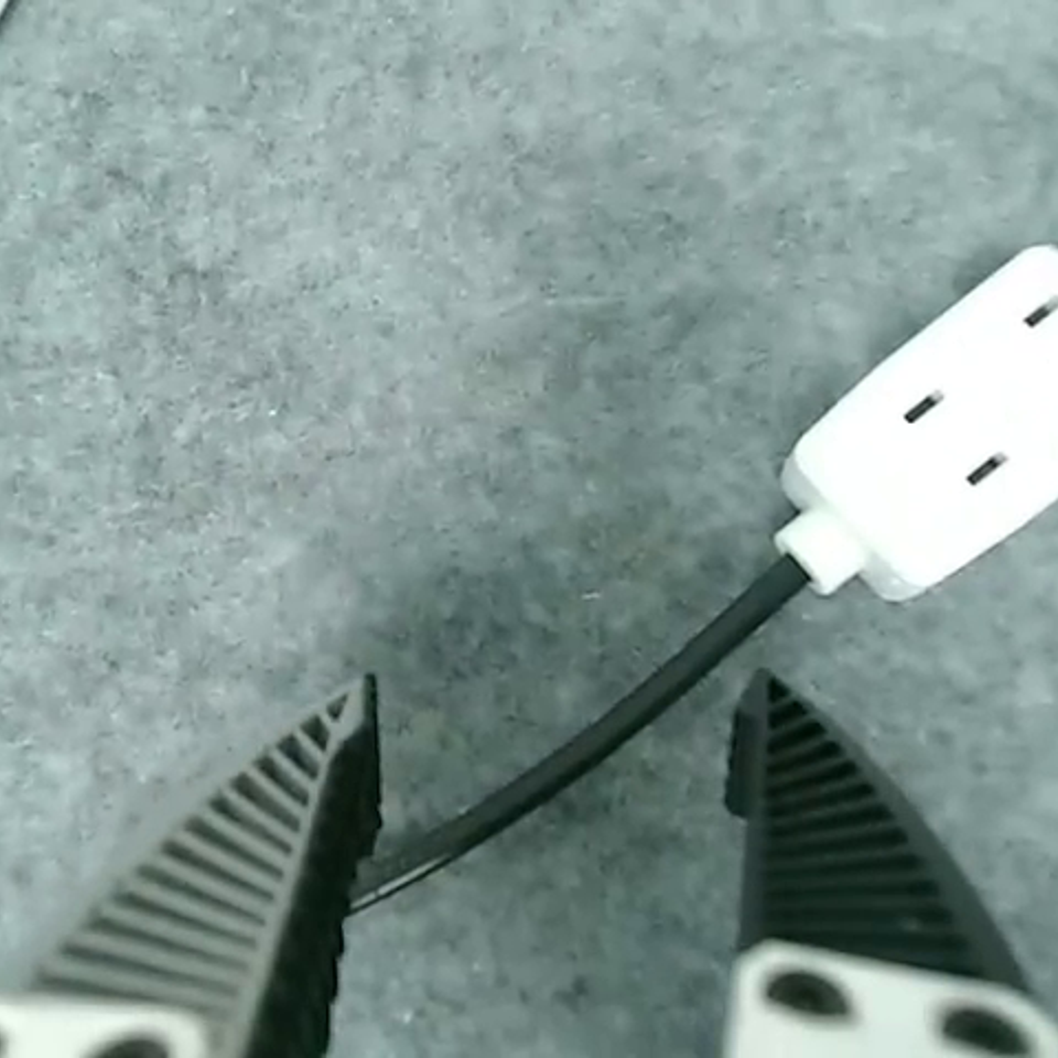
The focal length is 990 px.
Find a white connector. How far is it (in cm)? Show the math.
Position in the image: (1017, 395)
Edge pixels: (898, 350), (1031, 517)
Size in pixels = sqrt((1031 - 898)^2 + (517 - 350)^2) = 213 px
Physical size ≈ 3.0 cm
Distance = focal length * physical size / size in pixels = 990 * 3.0 / 213 = 13.9 cm
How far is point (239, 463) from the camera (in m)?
0.18
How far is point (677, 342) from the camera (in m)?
0.17
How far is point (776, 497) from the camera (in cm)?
16.4
